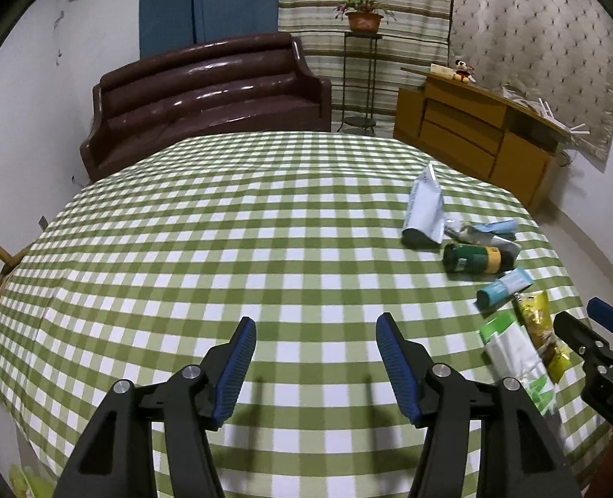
closest to lens, the spot at <338, 121> or the spot at <153, 120>: the spot at <153, 120>
closest to lens, the spot at <247, 342> or the spot at <375, 70>: the spot at <247, 342>
closest to lens, the spot at <304, 452> or the spot at <203, 152>: the spot at <304, 452>
range to the spot at <303, 315>: 16.4 cm
